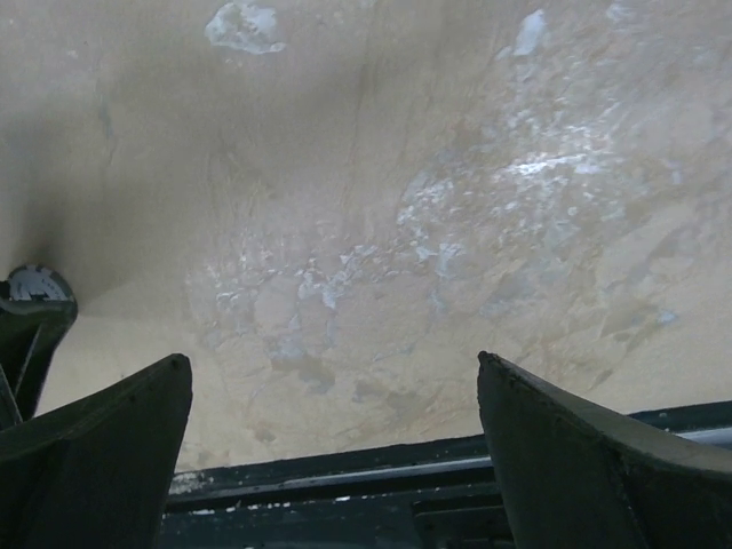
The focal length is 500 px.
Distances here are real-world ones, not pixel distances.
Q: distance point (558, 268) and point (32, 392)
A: Around 264 millimeters
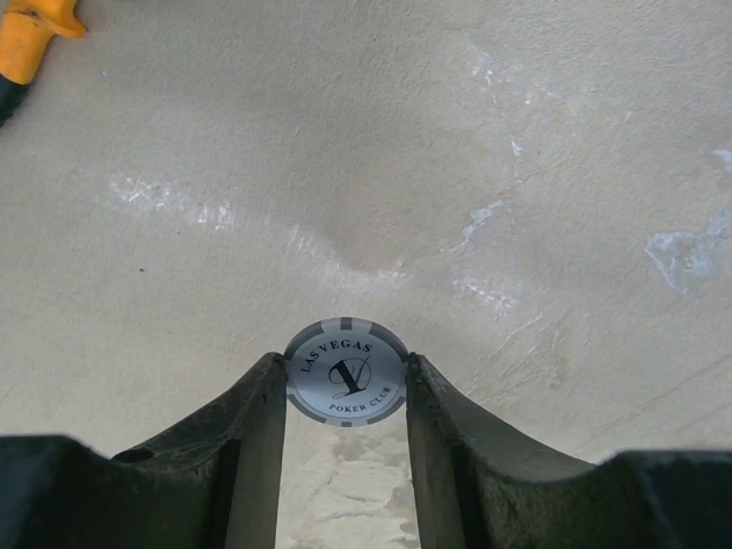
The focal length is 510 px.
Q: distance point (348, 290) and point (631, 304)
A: Around 116 millimeters
